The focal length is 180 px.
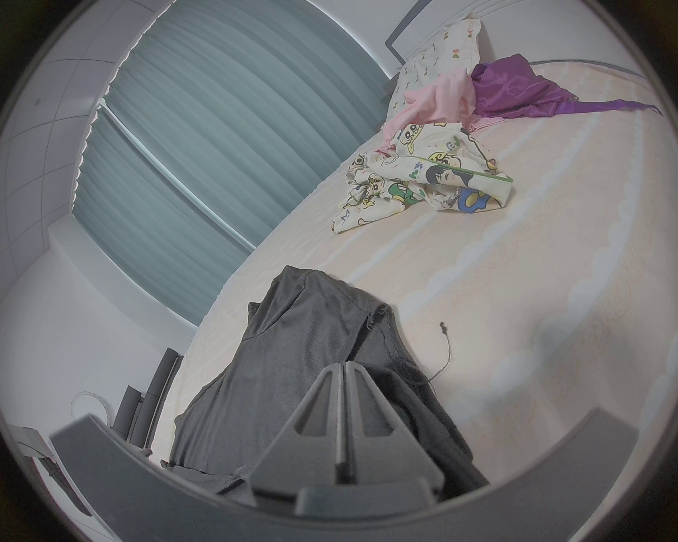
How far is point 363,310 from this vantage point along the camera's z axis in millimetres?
144

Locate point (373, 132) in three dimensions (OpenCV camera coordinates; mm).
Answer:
(276, -1095, 1233)

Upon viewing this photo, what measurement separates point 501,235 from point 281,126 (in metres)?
1.538

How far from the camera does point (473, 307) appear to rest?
3.79 inches

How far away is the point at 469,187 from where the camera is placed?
0.389 ft

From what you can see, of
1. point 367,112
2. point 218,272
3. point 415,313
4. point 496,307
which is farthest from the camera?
point 218,272

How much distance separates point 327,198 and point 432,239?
495 mm

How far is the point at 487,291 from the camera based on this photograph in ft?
0.312

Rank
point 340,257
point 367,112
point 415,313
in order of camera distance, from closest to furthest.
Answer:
point 415,313
point 340,257
point 367,112

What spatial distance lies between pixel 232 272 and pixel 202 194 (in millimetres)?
801

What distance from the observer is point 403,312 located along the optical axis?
0.432 ft

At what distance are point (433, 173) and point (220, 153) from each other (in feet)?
5.300

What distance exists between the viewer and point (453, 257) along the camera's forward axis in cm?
12.8

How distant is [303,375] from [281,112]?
1585 mm

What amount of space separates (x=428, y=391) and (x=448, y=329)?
0.039 meters

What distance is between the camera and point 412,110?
0.692ft

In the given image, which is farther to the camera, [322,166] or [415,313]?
[322,166]

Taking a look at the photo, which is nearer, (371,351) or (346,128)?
(371,351)

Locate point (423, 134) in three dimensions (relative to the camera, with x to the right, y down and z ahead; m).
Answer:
(0.094, -0.150, 0.163)

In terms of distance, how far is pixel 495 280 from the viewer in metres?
0.094

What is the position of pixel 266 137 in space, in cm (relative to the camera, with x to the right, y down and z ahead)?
(-53.9, -99.2, 112.9)

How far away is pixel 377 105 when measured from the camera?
1116 mm

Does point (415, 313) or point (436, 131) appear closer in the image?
point (415, 313)
